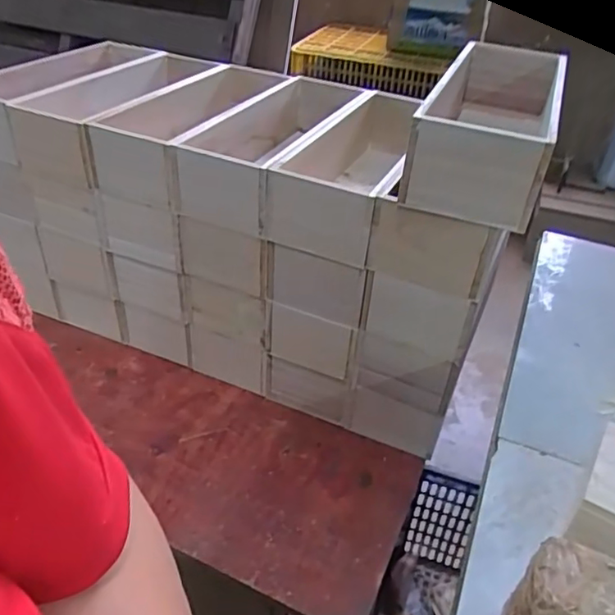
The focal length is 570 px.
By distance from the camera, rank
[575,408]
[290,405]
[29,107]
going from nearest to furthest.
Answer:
[575,408] < [29,107] < [290,405]

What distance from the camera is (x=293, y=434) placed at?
0.801 m

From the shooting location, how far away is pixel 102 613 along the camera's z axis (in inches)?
9.15

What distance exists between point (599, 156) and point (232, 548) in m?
1.889

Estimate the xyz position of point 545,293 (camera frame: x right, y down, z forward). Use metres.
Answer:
(0.285, -0.016, 0.686)

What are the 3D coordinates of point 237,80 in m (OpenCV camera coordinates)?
(-0.104, -0.335, 0.847)

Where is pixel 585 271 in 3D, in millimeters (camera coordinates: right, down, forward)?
(353, -45, 728)

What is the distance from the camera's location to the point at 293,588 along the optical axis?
63.1 centimetres

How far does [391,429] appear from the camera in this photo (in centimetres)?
77.1

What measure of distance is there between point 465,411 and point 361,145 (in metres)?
0.862

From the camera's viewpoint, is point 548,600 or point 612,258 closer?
point 548,600

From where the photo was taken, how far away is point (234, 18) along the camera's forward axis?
1726 millimetres

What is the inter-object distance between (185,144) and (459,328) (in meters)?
0.378

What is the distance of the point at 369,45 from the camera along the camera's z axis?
199.0 cm

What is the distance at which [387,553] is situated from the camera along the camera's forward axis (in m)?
0.669

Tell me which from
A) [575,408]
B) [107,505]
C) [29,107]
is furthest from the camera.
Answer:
[29,107]

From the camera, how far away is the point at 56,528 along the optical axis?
0.676ft

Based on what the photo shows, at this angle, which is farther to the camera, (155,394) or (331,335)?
(155,394)

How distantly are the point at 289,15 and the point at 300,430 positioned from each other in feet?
6.140

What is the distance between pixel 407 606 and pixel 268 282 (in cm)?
70.2

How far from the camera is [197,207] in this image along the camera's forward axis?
70.0 cm

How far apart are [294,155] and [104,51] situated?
0.551 meters

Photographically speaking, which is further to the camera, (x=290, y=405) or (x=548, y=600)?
(x=290, y=405)
